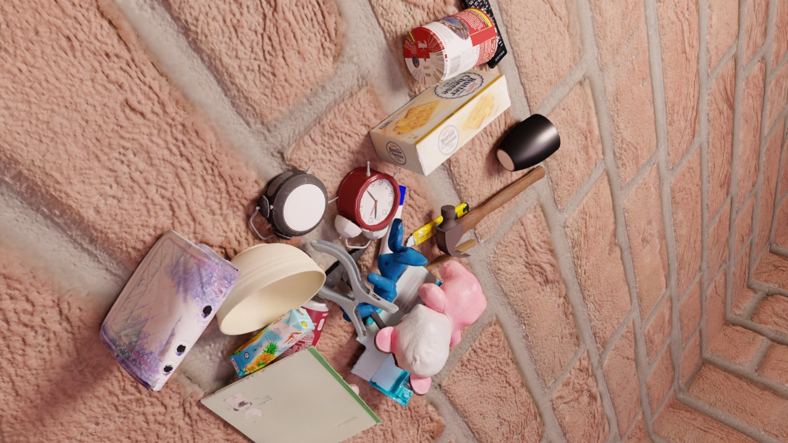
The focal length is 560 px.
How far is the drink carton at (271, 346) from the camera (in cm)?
79.7
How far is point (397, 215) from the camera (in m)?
0.922
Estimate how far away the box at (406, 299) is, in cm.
102.4
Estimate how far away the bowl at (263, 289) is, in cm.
75.0
